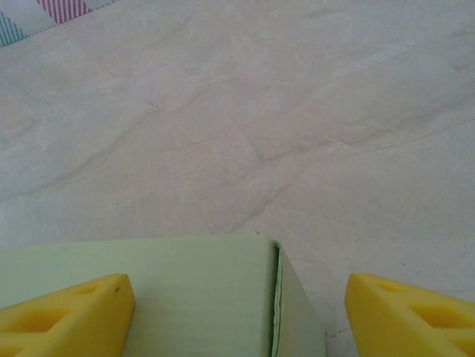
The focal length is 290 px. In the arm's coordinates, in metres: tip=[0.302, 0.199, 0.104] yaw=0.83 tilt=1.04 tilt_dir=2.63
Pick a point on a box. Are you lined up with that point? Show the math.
Box: at (225, 295)
Where the gripper would land if lowered vertically: (238, 289)
Gap right in the image ≈ 0.000 m
Gap up in the image ≈ -0.003 m
Image right, in the arm's axes = (cos(yaw), sin(yaw)) = (cos(0.83), sin(0.83)) = (0.675, 0.738)
Image up, in the arm's axes = (-sin(yaw), cos(yaw)) = (-0.738, 0.675)
Move = gap right × image right + gap up × image up = 0.000 × (0.675, 0.738) + (-0.003) × (-0.738, 0.675) = (0.002, -0.002) m
New position = tip + move = (0.302, 0.199) + (0.002, -0.002) = (0.304, 0.197) m
Distance to move = √(0.002² + (-0.002)²) = 0.003 m
Lined up (within 0.02 m)? 0.003 < 0.02, so yes
